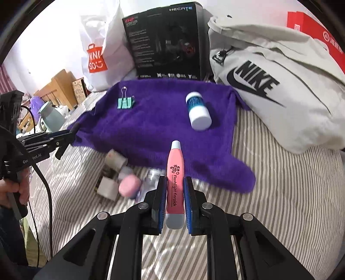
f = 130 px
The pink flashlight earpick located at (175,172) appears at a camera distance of 12.1 cm.
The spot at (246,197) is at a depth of 15.9 cm.
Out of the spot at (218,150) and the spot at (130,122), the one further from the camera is the spot at (130,122).
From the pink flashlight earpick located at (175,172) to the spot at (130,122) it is 19.7 cm.
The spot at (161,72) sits 35.6 cm from the camera.
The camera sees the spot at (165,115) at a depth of 26.9 cm.
